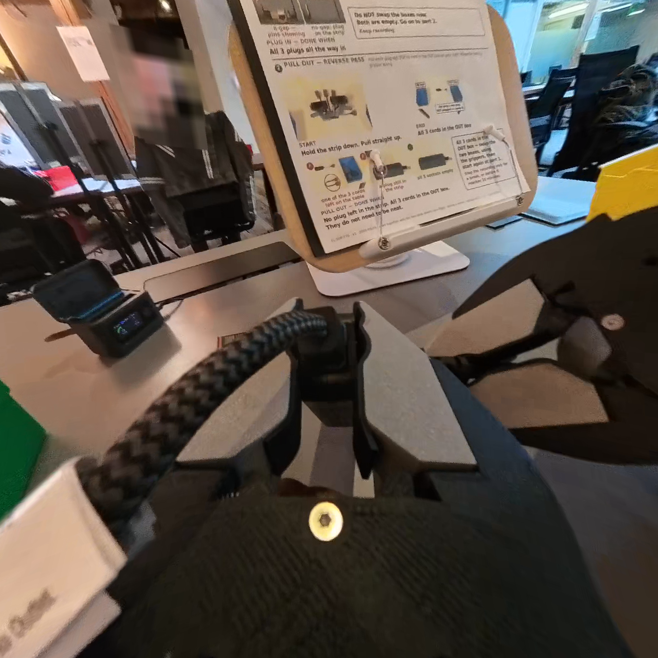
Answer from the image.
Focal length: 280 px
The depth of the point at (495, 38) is 319 mm.
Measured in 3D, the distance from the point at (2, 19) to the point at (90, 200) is 4988 mm.
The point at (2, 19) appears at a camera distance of 3607 mm.
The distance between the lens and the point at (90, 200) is 1468 mm.
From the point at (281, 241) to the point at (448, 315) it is 372 mm.
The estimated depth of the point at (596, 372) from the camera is 103 mm.
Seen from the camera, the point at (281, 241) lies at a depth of 555 mm.
